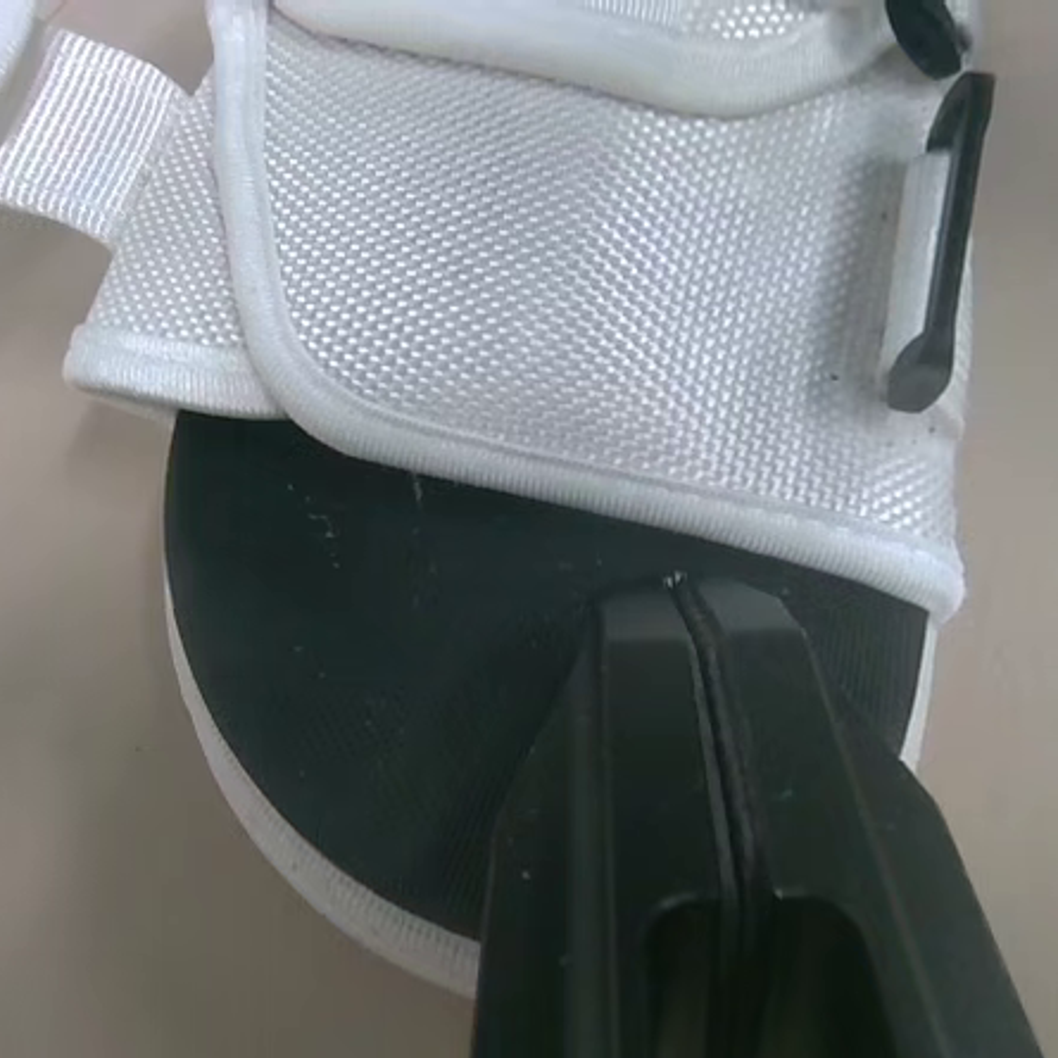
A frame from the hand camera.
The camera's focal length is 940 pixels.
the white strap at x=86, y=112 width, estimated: 22 mm.
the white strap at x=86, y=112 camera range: 123 mm.
